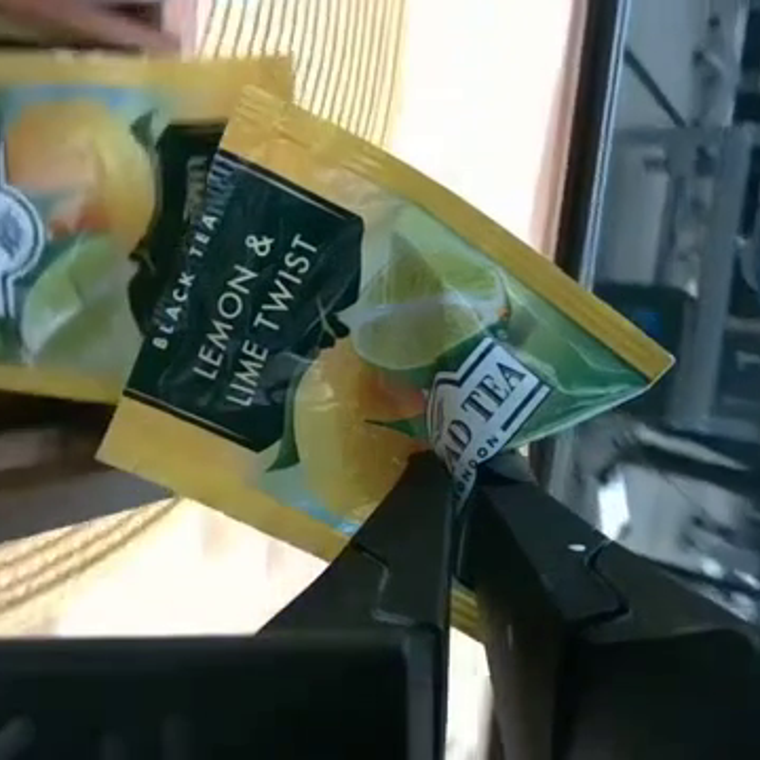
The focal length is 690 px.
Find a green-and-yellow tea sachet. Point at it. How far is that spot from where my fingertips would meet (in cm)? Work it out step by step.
Where the fingertips would meet: at (473, 496), depth ≈ 10.9 cm
Green-and-yellow tea sachet: at (370, 334), depth ≈ 10.1 cm
Ahead = object depth - fingertip depth = 10.1 - 10.9 = -0.8 cm
Right of the fingertips ≈ -1.6 cm
Down from the fingertips ≈ -2.5 cm
Distance = √(ahead² + right² + down²) = √((-0.8)² + (-1.6)² + (-2.5)²) = 3.1 cm
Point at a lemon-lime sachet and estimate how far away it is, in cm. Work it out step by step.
Location: (55, 140)
Edge pixels: (73, 398), (87, 55)
Apparent size = √((87 - 73)² + (398 - 55)²) = 343 px
Real size ≈ 6.7 cm
Distance = focal length · real size / apparent size = 690 · 6.7 / 343 = 13.5 cm
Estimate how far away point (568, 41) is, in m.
0.40
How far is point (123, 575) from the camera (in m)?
0.20
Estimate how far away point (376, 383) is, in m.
0.10
